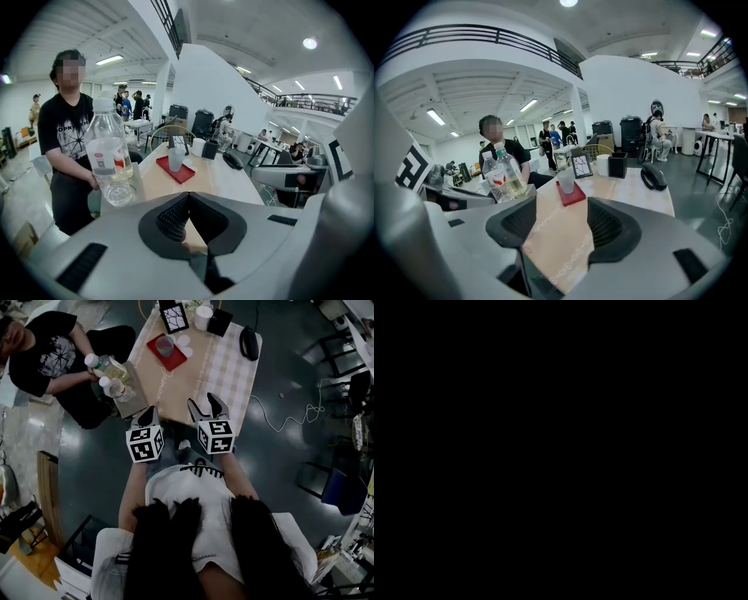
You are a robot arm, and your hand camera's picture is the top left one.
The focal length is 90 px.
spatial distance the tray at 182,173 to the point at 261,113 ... 4.3 meters.
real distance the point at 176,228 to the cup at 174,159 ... 0.3 meters.
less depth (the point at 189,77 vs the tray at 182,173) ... The tray at 182,173.
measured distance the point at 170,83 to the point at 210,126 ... 3.1 meters.
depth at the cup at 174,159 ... 0.4 meters.
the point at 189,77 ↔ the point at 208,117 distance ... 1.7 meters.
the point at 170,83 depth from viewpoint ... 3.6 meters.
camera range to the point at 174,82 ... 2.7 meters.
